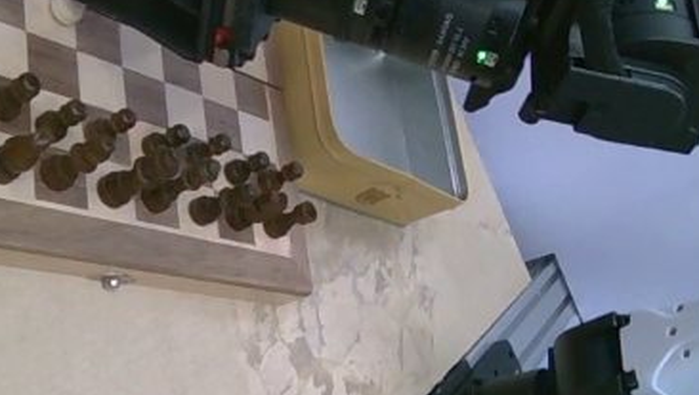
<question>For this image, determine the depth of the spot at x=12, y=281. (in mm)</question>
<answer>371 mm.</answer>
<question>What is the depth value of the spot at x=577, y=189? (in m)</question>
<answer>0.898 m.</answer>
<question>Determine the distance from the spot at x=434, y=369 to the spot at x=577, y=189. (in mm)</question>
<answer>319 mm.</answer>
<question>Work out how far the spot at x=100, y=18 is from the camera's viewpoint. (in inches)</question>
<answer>17.6 in.</answer>
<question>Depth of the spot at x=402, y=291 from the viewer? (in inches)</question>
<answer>26.2 in.</answer>
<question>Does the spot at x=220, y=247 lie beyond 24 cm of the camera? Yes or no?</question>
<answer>Yes.</answer>
